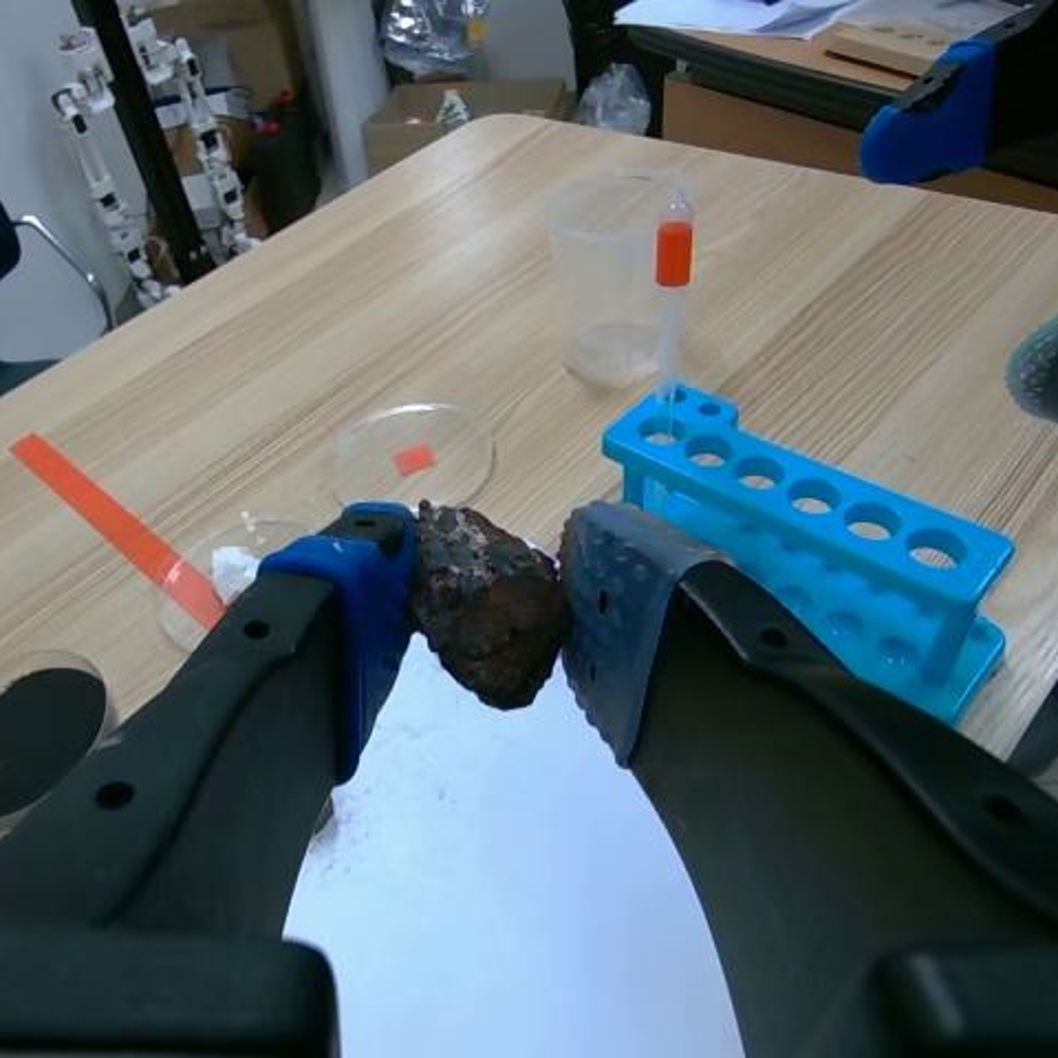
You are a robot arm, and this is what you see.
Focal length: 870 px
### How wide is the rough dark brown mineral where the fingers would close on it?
26 mm.

